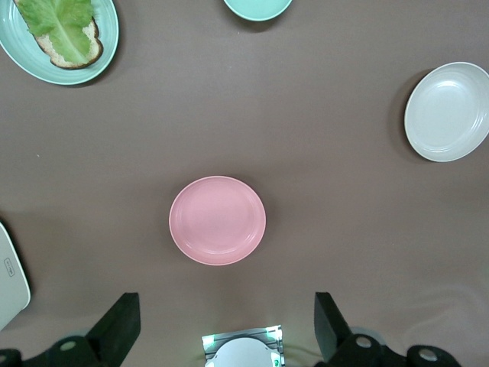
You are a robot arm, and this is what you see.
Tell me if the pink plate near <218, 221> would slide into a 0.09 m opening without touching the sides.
no
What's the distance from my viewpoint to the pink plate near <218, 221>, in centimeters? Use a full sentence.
In camera coordinates, the pink plate near <218, 221> has a depth of 63.0 cm.
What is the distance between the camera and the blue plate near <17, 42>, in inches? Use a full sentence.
The estimated depth of the blue plate near <17, 42> from the camera is 19.6 in.
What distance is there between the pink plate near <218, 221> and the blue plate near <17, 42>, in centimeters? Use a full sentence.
The direct distance between the pink plate near <218, 221> and the blue plate near <17, 42> works out to 47.4 cm.
